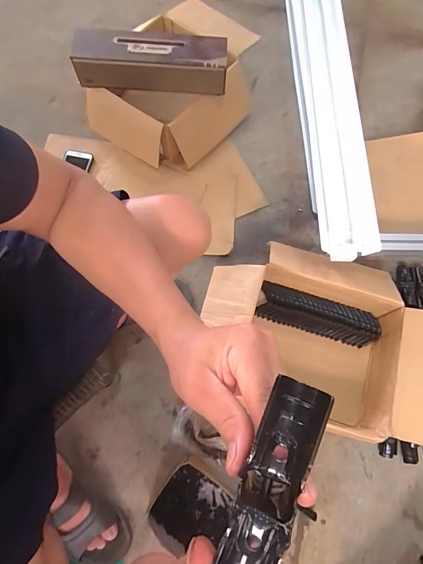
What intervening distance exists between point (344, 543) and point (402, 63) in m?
1.41

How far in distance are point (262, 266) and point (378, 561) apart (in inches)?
25.11

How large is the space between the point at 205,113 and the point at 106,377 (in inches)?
28.83

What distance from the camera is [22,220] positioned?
1.214ft

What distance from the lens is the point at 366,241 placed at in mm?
675

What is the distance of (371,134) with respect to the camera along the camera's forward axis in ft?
3.38

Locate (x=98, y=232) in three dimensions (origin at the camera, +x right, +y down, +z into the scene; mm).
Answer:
(-122, -54, 364)

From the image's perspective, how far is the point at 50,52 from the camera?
1.25 m

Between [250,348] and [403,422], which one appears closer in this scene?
[250,348]

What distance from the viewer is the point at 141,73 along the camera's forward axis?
887 millimetres

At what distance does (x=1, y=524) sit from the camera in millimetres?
436

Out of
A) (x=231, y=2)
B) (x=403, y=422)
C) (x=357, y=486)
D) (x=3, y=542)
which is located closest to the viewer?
(x=3, y=542)

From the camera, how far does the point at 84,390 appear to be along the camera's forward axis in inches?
23.03

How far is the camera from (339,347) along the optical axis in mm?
801

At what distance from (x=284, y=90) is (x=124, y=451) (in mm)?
1127

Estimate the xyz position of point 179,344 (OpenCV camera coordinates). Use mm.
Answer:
(-27, 53, 281)

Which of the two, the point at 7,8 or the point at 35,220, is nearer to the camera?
the point at 35,220

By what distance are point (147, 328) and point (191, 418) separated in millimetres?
495

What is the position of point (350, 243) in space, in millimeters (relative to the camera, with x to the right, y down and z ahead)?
(288, -79, 679)

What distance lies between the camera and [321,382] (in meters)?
0.77

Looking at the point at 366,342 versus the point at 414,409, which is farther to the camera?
the point at 366,342

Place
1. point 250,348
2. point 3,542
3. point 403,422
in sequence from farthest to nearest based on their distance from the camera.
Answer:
point 403,422 → point 3,542 → point 250,348

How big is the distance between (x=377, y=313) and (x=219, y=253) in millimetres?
413
